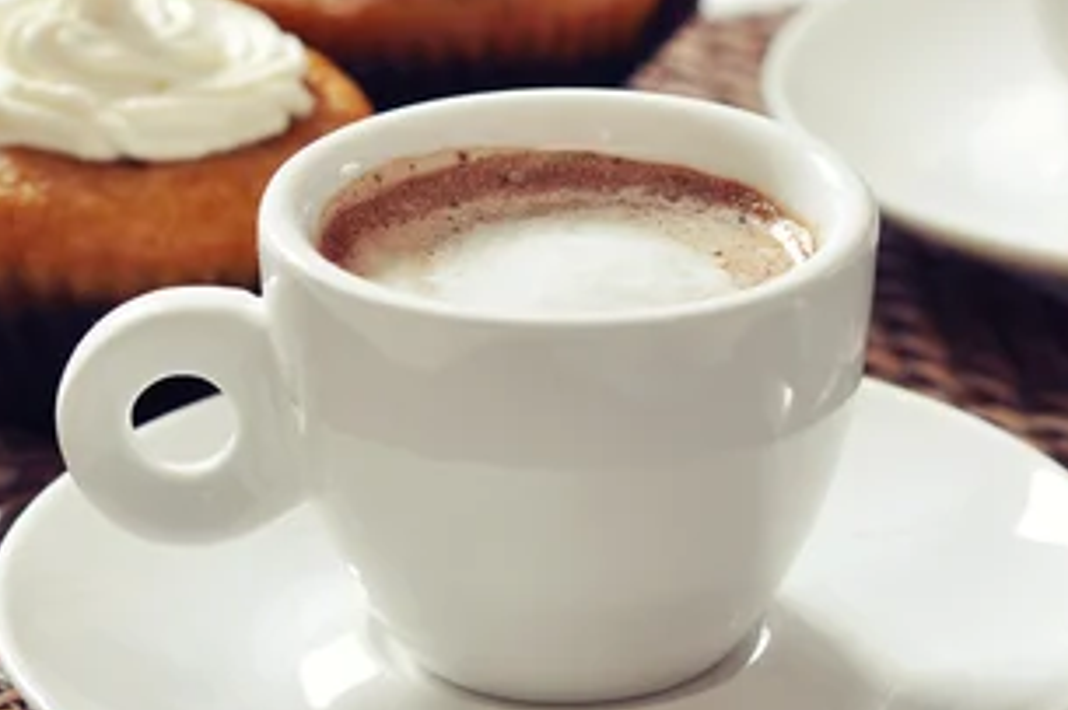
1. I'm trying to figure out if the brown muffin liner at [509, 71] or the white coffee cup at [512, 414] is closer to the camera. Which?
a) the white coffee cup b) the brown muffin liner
a)
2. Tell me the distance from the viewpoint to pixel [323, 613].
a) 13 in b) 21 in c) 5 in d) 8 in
b)
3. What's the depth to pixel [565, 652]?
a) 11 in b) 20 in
b)
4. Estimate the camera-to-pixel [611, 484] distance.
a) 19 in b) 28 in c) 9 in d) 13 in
a)
